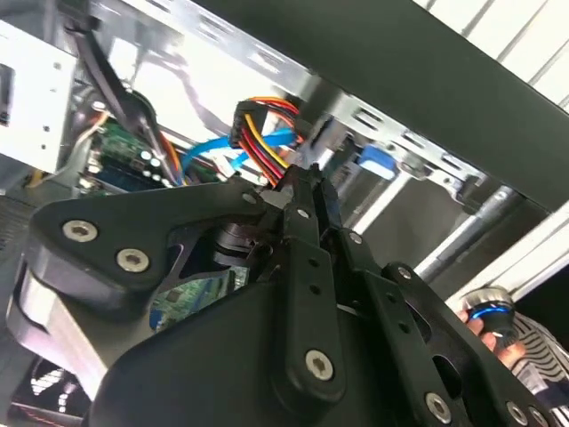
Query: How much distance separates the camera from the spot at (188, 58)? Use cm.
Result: 29.1 centimeters
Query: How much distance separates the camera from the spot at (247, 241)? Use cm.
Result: 11.4 centimeters
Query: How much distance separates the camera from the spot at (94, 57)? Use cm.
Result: 17.1 centimeters
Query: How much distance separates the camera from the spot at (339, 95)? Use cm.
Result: 14.1 centimeters
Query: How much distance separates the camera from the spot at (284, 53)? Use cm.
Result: 12.9 centimeters
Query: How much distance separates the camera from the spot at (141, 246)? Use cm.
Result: 7.7 centimeters
